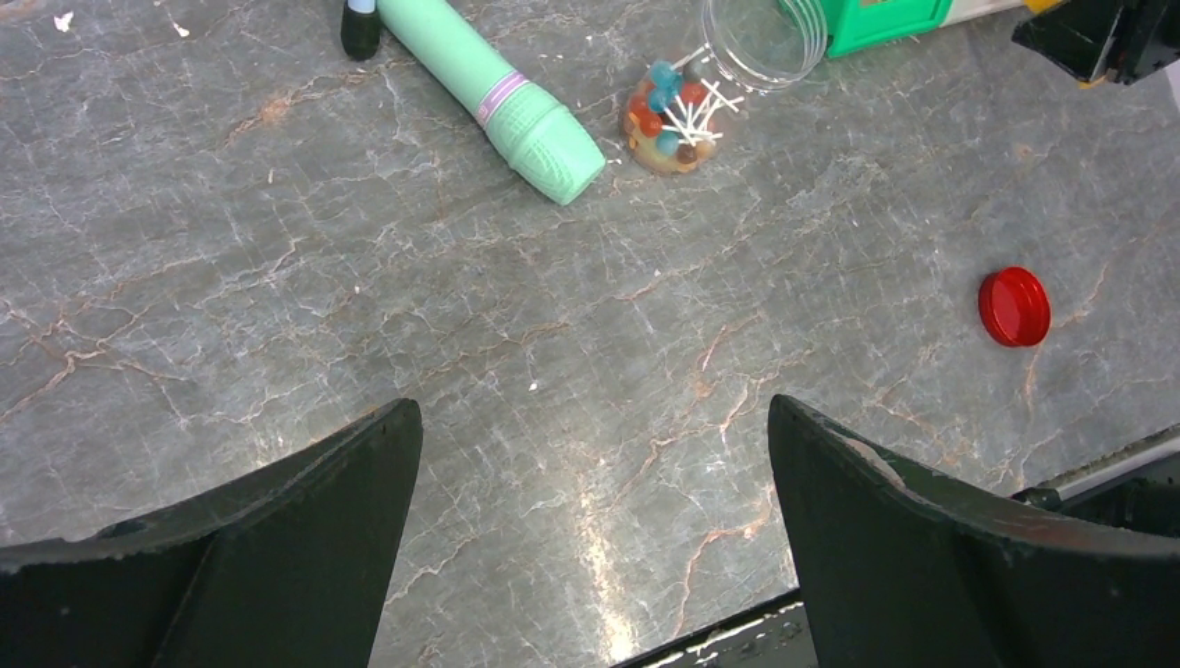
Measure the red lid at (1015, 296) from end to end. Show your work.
True size: about 6.4 cm
Opposite edges: (1015, 266), (1015, 347)
Size in the image = 347 - 266 = 81 px
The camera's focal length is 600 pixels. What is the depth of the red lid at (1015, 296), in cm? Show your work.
Depth = focal length * true size / size in the image = 600 * 6.4 / 81 = 47.4 cm
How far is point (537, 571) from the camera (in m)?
0.323
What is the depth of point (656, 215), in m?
0.382
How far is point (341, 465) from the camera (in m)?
0.103
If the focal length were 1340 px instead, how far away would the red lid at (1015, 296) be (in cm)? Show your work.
Depth = focal length * true size / size in the image = 1340 * 6.4 / 81 = 105.9 cm
